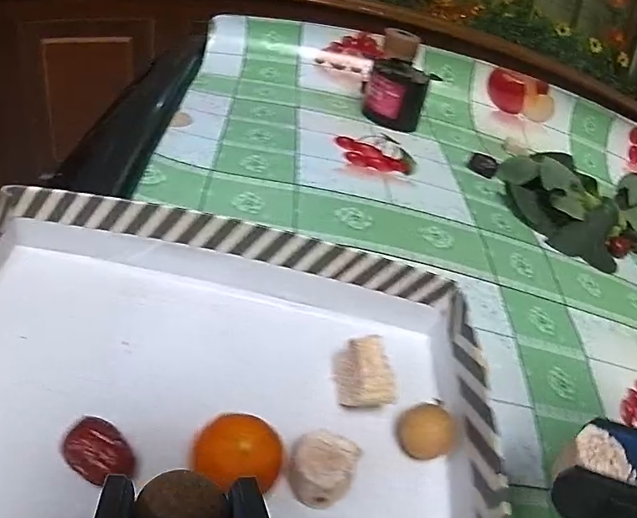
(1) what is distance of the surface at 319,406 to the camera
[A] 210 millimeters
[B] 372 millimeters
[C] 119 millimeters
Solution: A
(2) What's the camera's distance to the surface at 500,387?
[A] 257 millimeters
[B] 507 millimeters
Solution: A
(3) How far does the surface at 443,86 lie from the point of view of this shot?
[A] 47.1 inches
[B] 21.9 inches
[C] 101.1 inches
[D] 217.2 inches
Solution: B
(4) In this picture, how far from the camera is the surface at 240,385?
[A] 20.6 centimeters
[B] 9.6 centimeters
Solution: A
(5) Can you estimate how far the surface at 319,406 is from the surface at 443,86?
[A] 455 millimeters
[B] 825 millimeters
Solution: A
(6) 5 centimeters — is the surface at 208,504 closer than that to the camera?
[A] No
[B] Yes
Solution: A
